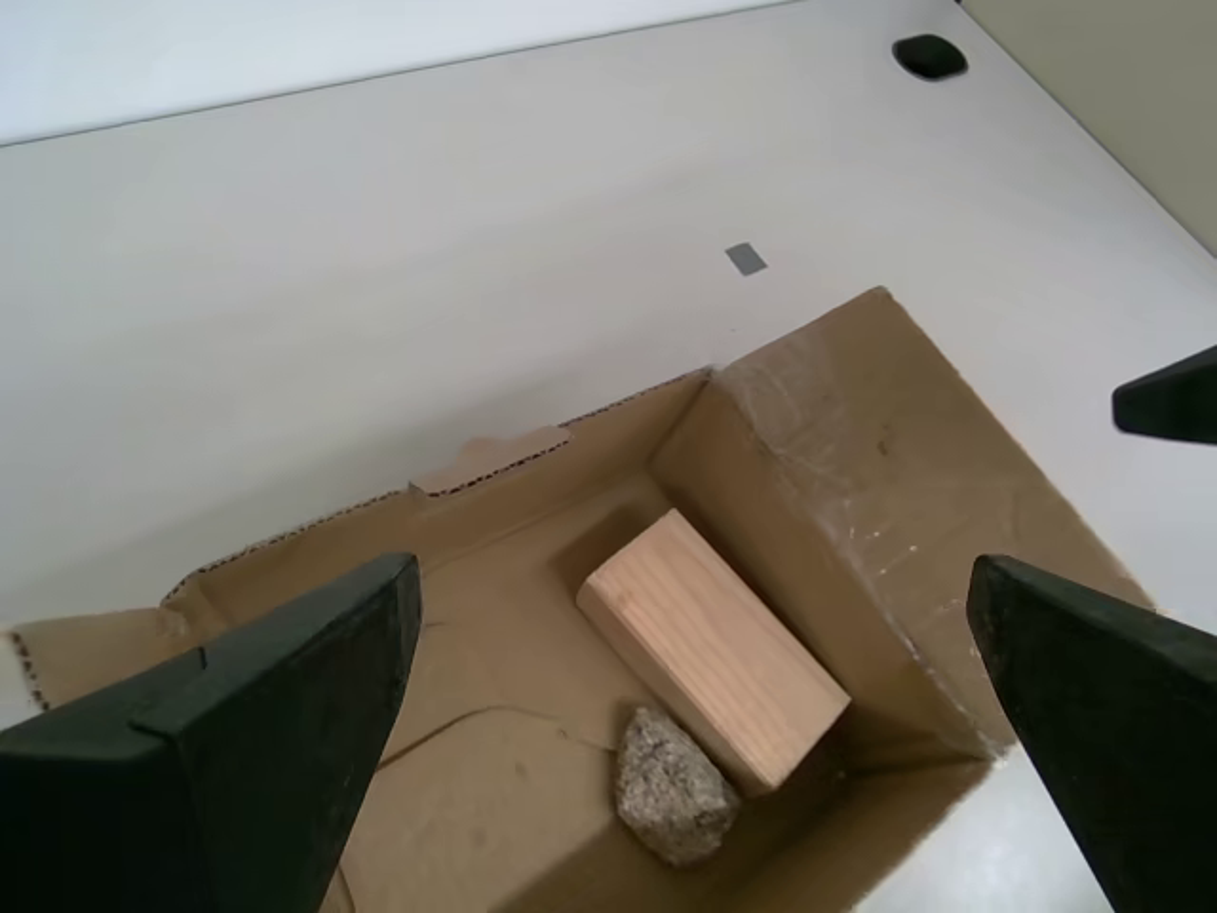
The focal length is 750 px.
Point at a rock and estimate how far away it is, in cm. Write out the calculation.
Location: (677, 803)
Edge pixels: (623, 739), (717, 849)
Apparent size = sqrt((717 - 623)^2 + (849 - 739)^2) = 145 px
Physical size: about 6.1 cm
Depth = focal length * physical size / apparent size = 750 * 6.1 / 145 = 31.6 cm
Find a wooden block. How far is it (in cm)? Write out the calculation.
Location: (666, 600)
Edge pixels: (619, 552), (805, 753)
Apparent size = sqrt((805 - 619)^2 + (753 - 552)^2) = 274 px
Physical size: about 12.3 cm
Depth = focal length * physical size / apparent size = 750 * 12.3 / 274 = 33.7 cm
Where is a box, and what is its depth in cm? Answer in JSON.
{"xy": [843, 466], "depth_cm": 30.9}
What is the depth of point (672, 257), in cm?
51.6
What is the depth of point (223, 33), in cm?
43.5
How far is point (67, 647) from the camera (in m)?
0.17
